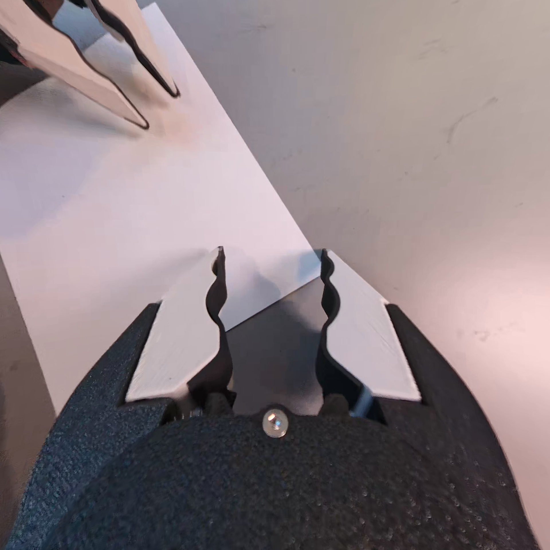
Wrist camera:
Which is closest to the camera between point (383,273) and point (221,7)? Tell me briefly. That's point (383,273).
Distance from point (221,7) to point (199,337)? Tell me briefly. That's roughly 27.1 centimetres.
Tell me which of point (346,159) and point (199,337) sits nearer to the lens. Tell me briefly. Going with point (199,337).
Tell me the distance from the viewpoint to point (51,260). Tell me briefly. The depth is 18.6 centimetres.
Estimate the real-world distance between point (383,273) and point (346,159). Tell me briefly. 8.3 centimetres or so.
